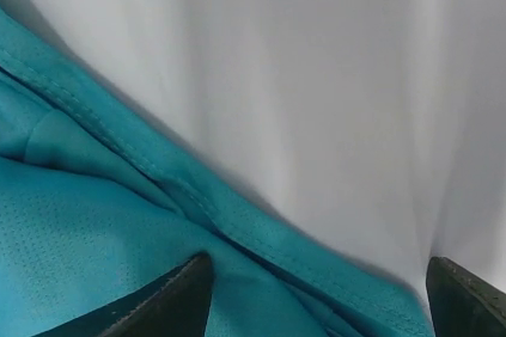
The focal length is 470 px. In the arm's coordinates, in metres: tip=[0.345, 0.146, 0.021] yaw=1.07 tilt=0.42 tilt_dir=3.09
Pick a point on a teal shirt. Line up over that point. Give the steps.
Teal shirt: pixel (62, 195)
Going straight down, the gripper lands at: (326, 225)
Offset right in the picture: about -0.075 m
Offset up in the picture: about 0.022 m
Picture right, in the arm's axes = (cos(yaw), sin(yaw)) = (cos(1.07), sin(1.07)) = (0.480, 0.877)
Picture up, in the arm's axes = (-sin(yaw), cos(yaw)) = (-0.877, 0.480)
Move = offset right * picture right + offset up * picture up = -0.075 * (0.480, 0.877) + 0.022 * (-0.877, 0.480) = (-0.055, -0.055) m
New position = tip + move = (0.345, 0.146) + (-0.055, -0.055) = (0.290, 0.091) m
Distance to move = sqrt((-0.055)^2 + (-0.055)^2) = 0.078 m
Lined up already (within 0.02 m)? 0.078 >= 0.02, so no
